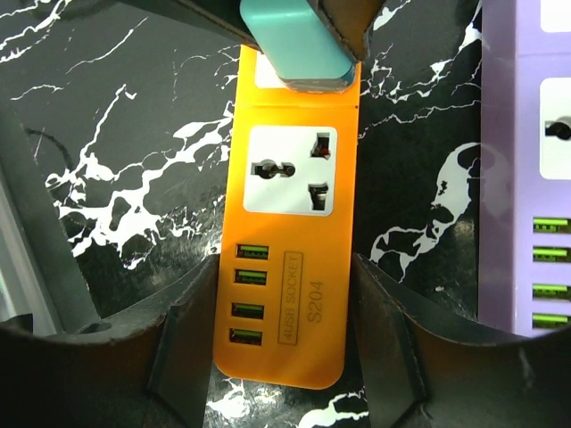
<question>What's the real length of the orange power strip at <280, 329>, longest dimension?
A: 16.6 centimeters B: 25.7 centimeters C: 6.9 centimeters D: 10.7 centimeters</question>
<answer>D</answer>
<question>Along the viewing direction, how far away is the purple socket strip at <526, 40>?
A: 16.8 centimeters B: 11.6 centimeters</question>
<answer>B</answer>
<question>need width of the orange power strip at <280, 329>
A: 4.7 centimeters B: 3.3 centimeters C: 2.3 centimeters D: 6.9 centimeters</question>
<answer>A</answer>
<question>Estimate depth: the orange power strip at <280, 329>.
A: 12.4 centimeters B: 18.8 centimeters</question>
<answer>A</answer>
